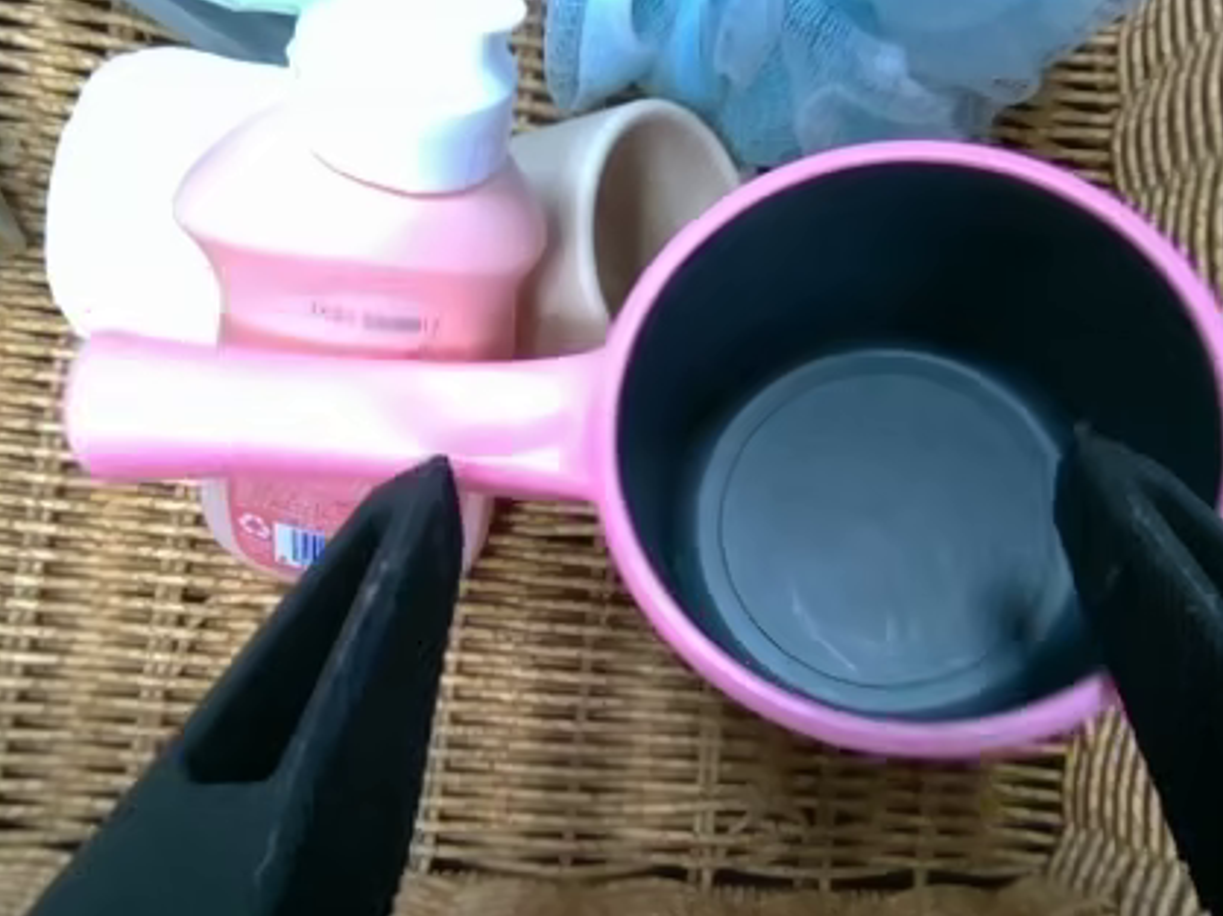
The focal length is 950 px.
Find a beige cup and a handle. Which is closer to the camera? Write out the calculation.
Beige cup: pixel (630, 171), depth ≈ 16.5 cm
Handle: pixel (182, 411), depth ≈ 12.4 cm
Depths: 12.4 < 16.5
Answer: handle
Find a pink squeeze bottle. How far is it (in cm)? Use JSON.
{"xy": [358, 209], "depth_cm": 13.1}
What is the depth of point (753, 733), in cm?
21.9
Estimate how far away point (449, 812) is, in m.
0.204
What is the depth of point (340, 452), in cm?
12.6
